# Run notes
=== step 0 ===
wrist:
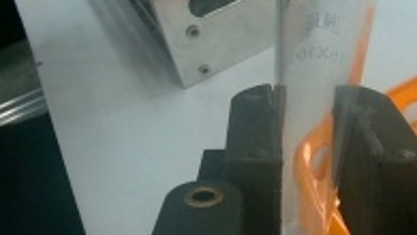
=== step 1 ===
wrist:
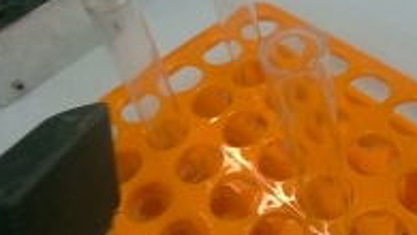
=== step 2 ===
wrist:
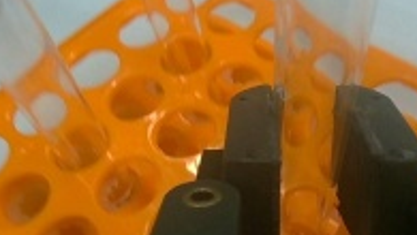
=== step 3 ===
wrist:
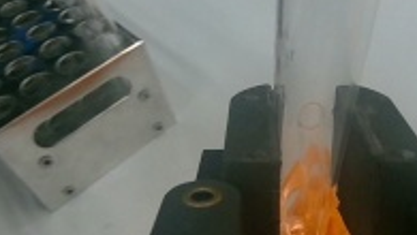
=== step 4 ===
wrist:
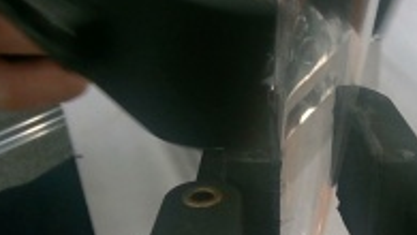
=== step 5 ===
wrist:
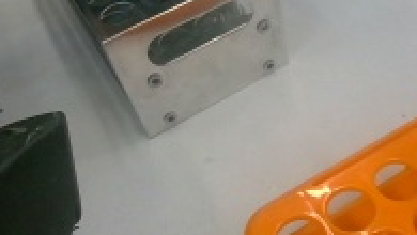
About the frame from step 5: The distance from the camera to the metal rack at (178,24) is 24.7 cm.
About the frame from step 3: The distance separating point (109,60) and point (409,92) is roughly 19.5 cm.
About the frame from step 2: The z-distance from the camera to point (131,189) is 13.6 cm.
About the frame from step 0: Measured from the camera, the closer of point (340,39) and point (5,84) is point (340,39).
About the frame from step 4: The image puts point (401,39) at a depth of 32.9 cm.
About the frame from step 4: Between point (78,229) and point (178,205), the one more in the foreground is point (178,205).
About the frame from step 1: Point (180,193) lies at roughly 16.8 cm from the camera.
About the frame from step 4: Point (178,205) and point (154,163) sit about 24.3 cm from each other.
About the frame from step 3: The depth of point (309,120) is 7.2 cm.
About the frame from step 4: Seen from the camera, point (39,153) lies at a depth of 129.5 cm.
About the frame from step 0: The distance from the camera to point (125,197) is 25.7 cm.
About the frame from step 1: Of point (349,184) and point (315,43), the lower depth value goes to point (315,43).
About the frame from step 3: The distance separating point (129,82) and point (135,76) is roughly 0.6 cm.
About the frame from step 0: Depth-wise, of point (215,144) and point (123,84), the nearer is point (215,144).
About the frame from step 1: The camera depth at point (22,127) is 29.7 cm.
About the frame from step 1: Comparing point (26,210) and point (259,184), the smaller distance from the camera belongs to point (26,210).
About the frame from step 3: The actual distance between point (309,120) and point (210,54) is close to 31.5 cm.
